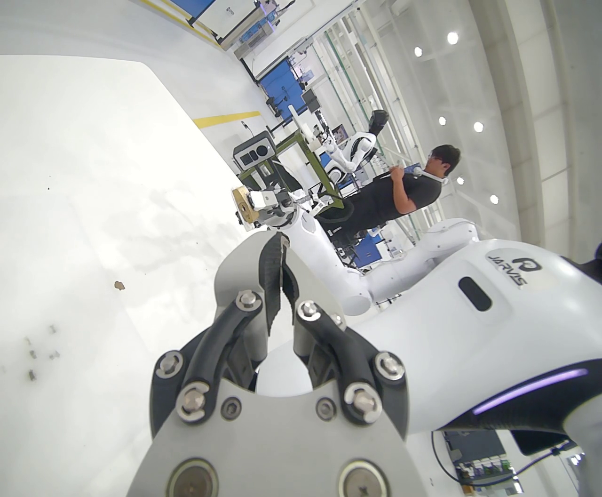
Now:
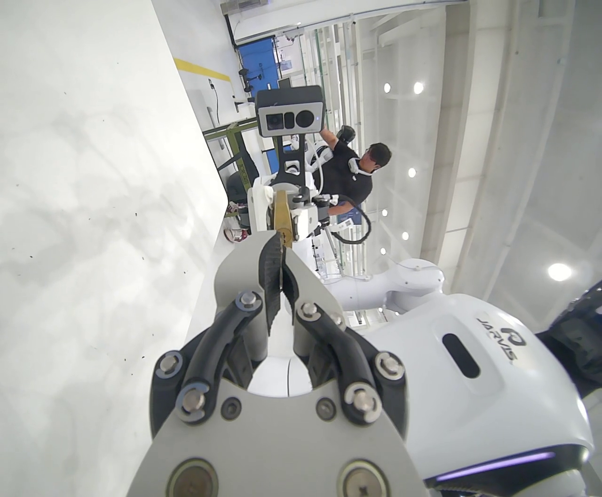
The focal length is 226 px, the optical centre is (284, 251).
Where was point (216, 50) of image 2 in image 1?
[241, 93]
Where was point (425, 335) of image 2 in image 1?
[443, 285]
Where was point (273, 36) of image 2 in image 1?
[287, 57]
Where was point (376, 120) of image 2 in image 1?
[417, 88]
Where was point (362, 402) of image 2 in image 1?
on the gripper
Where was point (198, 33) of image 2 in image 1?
[226, 86]
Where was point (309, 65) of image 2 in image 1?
[329, 65]
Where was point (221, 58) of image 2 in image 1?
[247, 98]
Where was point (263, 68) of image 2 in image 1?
[286, 89]
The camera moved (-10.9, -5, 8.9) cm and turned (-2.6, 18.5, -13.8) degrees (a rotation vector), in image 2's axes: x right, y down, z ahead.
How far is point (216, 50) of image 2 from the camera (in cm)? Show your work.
Same point in image 1: (241, 93)
Lens distortion: too large to triangulate
Estimated depth ≈ 353.0 cm
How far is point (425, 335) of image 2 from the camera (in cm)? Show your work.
Same point in image 1: (443, 285)
Lens distortion: small
Without the rotation = (443, 285) rotated by (2.6, -18.5, 13.8) degrees = (342, 294)
Shift in x = 342 − 425 = -83 px
Pixels from centre = 342 − 284 = 58 px
Depth = (focal length × move right − pixels from centre × move ahead) ÷ shift = (226 × (-10.9) − 58 × 8.9) ÷ (-83) = (-2463.4 − 516.2) ÷ (-83) = -2979.6 ÷ (-83) = 35.9 cm
